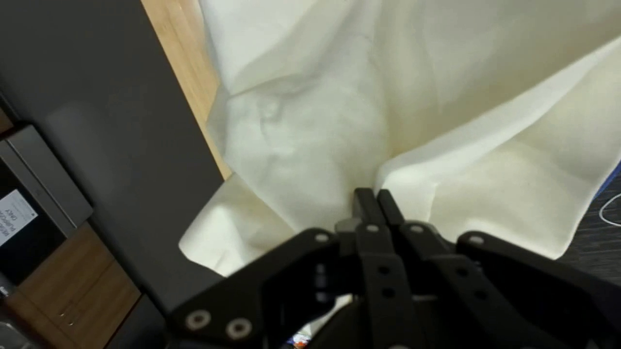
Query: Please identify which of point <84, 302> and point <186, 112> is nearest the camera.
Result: point <186, 112>
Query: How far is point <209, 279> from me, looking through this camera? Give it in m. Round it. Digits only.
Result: 3.0
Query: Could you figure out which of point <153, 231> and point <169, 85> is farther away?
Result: point <153, 231>
